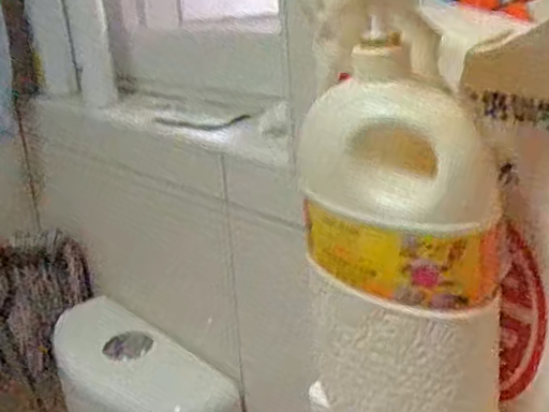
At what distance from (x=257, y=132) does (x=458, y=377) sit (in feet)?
1.211

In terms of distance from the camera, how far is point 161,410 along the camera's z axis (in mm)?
1051

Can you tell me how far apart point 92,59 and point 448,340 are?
668mm

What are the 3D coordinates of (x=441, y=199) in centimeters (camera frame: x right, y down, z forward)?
(9.2, -0.4, 38.0)

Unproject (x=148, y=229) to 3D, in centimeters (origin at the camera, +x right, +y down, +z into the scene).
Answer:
(-20.1, 3.7, 106.1)

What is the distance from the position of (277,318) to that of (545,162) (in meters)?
0.433

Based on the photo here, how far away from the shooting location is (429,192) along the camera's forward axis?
0.380 m

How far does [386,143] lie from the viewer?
15.22 inches

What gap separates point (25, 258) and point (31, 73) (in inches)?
11.32

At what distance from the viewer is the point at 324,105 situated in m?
0.436

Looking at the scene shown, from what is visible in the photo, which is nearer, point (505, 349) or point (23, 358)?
point (505, 349)

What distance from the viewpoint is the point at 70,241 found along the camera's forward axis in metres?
1.033

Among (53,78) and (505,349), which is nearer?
(505,349)

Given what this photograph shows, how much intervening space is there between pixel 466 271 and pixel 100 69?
66.5 centimetres

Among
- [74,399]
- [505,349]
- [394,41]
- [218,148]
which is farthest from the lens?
[74,399]

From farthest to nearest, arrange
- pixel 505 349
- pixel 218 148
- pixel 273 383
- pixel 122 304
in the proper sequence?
pixel 122 304 → pixel 273 383 → pixel 218 148 → pixel 505 349

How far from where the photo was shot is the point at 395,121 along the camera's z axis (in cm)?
38.1

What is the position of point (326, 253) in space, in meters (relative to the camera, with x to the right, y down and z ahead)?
(0.034, 0.031, 0.447)

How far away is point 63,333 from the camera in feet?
3.214

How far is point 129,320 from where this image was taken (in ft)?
3.342

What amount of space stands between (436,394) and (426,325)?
47mm

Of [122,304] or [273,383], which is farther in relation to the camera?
[122,304]

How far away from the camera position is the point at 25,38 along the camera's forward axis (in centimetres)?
99.6
